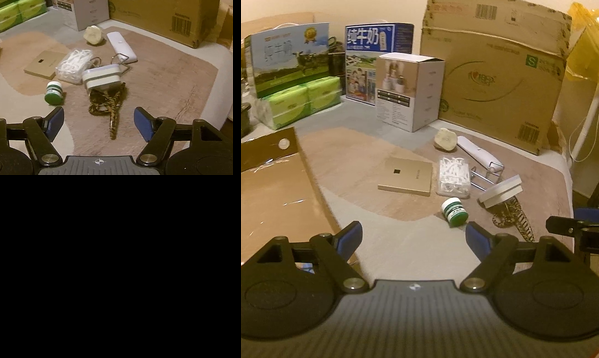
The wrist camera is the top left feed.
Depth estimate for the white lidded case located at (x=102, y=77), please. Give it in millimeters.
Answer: I'd say 263 millimeters.
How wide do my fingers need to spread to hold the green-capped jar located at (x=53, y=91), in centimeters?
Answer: About 3.2 centimeters, judging by the image.
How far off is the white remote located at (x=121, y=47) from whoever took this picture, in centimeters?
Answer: It's roughly 38.8 centimeters from the lens.
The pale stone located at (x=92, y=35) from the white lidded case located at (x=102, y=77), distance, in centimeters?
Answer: It comes to 19.9 centimeters.
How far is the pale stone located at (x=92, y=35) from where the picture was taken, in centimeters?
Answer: The pale stone located at (x=92, y=35) sits about 43.2 centimeters away.
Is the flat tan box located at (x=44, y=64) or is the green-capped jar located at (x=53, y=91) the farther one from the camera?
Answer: My answer is the flat tan box.
